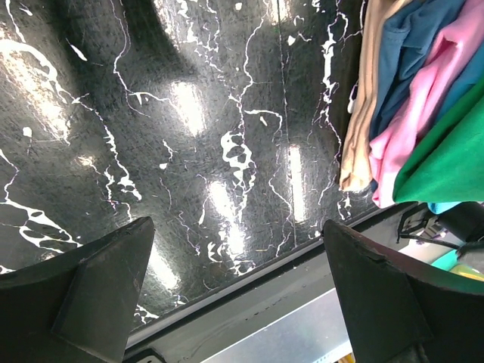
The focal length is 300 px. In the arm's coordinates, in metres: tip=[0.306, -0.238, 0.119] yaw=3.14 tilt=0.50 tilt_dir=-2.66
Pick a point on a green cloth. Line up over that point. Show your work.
Green cloth: at (442, 170)
Spot straight below the gripper: (181, 134)
Error right in the image ≈ 0.174 m
Error up in the image ≈ -0.020 m
Image right, in the arm's axes = (cos(yaw), sin(yaw)) = (cos(3.14), sin(3.14)) = (-1.000, 0.002)
Image up, in the arm's axes = (-sin(yaw), cos(yaw)) = (-0.002, -1.000)
Move = error right × image right + error up × image up = 0.174 × (-1.000, 0.002) + (-0.020) × (-0.002, -1.000) = (-0.174, 0.020) m
New position = tip + move = (0.306, -0.238) + (-0.174, 0.020) = (0.132, -0.218) m
Distance to move = √((-0.174)² + 0.020²) = 0.175 m
Already lined up (within 0.02 m)? 0.175 ≥ 0.02, so no
